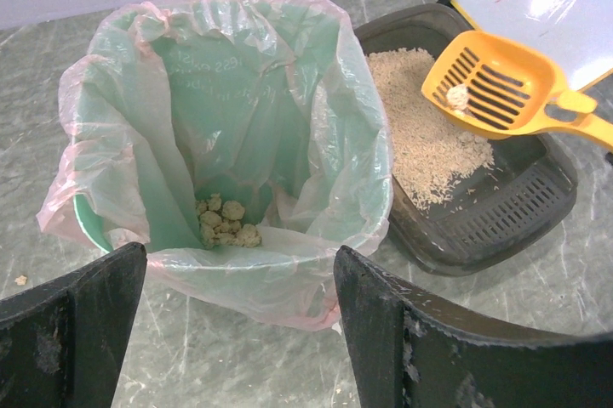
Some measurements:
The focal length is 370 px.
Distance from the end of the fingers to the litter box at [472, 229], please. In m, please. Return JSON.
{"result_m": 0.388}
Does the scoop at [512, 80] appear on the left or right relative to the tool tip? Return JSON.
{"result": "right"}
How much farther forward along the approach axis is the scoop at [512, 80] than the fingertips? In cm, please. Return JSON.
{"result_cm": 25.3}
